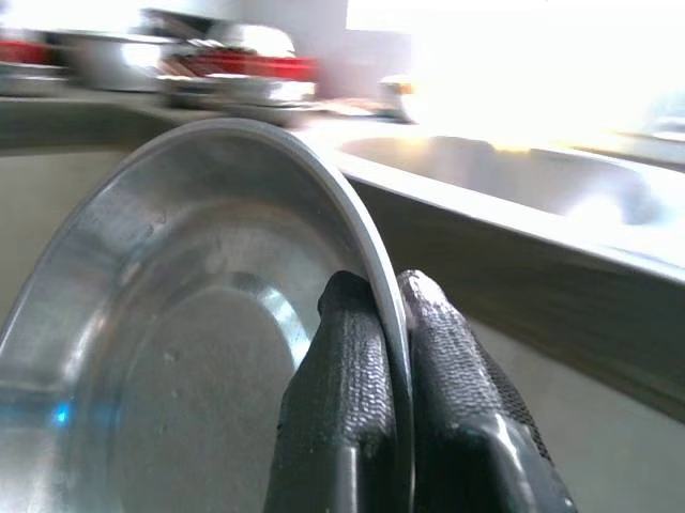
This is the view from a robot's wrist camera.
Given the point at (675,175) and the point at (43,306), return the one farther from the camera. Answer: the point at (675,175)
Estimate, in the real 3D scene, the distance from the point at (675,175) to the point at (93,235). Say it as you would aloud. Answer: seventy-five centimetres
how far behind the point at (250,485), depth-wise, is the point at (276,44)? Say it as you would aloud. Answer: ninety-two centimetres
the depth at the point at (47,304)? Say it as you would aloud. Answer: sixteen centimetres
